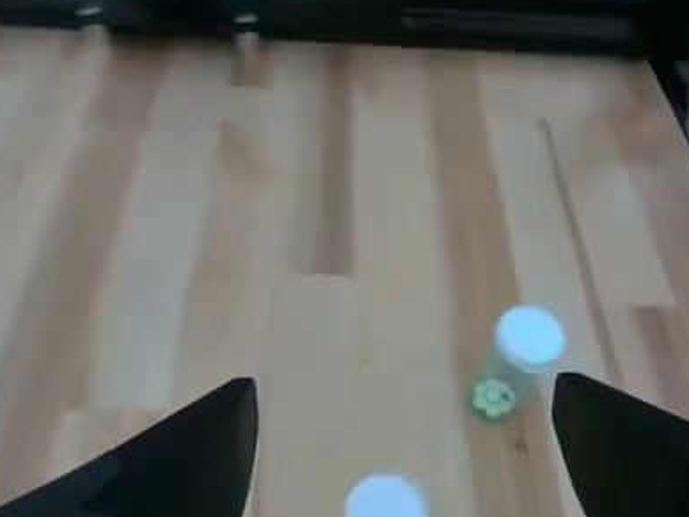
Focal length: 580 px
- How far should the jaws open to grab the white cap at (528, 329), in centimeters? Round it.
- ~3cm
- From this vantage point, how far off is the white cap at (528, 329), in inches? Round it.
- ~9in
